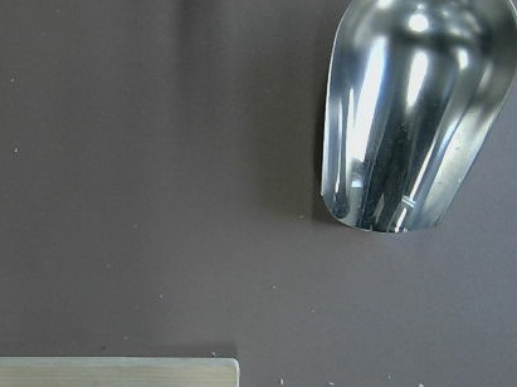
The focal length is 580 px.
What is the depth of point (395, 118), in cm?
32.2
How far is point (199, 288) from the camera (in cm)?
34.5
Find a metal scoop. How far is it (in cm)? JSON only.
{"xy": [427, 44], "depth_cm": 31.8}
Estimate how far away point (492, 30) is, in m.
0.30
